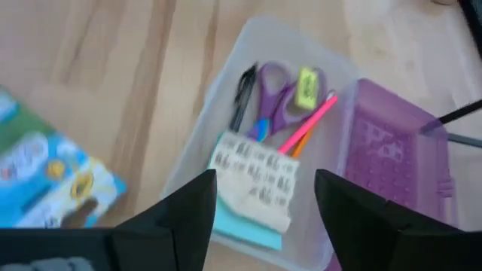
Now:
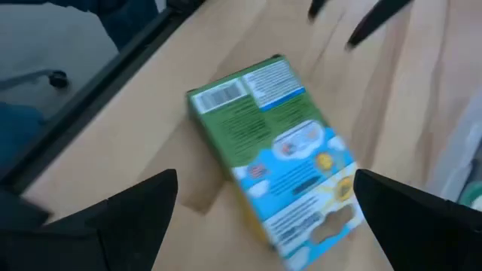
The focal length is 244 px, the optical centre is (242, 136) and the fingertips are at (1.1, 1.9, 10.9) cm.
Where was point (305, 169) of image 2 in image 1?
[34, 183]
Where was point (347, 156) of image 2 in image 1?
[80, 155]
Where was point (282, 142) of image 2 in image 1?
out of view
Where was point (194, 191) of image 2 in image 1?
out of view
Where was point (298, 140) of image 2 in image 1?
[21, 158]
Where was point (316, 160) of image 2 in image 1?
[46, 171]
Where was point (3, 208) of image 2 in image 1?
out of view
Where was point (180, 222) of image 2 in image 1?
out of view
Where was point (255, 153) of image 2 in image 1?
out of view
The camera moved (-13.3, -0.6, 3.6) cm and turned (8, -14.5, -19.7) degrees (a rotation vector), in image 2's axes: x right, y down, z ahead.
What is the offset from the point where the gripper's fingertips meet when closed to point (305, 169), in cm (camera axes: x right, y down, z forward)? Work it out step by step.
Same point in image 1: (34, 183)
Lens distortion: small
Corrected for the turn = (34, 183) rotated by (-8, 14.5, 19.7) degrees = (112, 155)
Parallax in x = 112 − 305 = -193 px
Pixels from centre = 112 − 242 = -130 px
Depth = (focal length × move right − pixels from centre × move ahead) ÷ parallax = (244 × (-13.3) − (-130) × 3.6) ÷ (-193) = (-3245.2 − (-468)) ÷ (-193) = -2777.2 ÷ (-193) = 14.4 cm
Right of the camera = (x − centre x) × depth ÷ focal length = (305 − 242) × 14.4 ÷ 244 = 3.7 cm
Down from the camera = (y − centre y) × depth ÷ focal length = (169 − 136) × 14.4 ÷ 244 = 1.9 cm
From the fingertips = (right, down, depth) − fingertips = (3.7, 1.9, 14.4) − (1.1, 1.9, 10.9) = (2.6, 0.0, 3.5) cm
Between the fingers? no
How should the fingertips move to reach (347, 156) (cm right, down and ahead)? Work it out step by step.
Same point in image 1: (80, 155)
Lens distortion: small
Corrected for the turn = (80, 155) rotated by (-8, 14.5, 19.7) degrees = (153, 145)
Parallax in x = 153 − 347 = -194 px
Pixels from centre = 153 − 242 = -89 px
Depth = (focal length × move right − pixels from centre × move ahead) ÷ parallax = (244 × (-13.3) − (-89) × 3.6) ÷ (-194) = (-3245.2 − (-320.4)) ÷ (-194) = -2924.8 ÷ (-194) = 15.1 cm
Right of the camera = (x − centre x) × depth ÷ focal length = (347 − 242) × 15.1 ÷ 244 = 6.5 cm
Down from the camera = (y − centre y) × depth ÷ focal length = (156 − 136) × 15.1 ÷ 244 = 1.2 cm
From the fingertips = (right, down, depth) − fingertips = (6.5, 1.2, 15.1) − (1.1, 1.9, 10.9) = (5.4, -0.7, 4.2) cm
Between the fingers? no
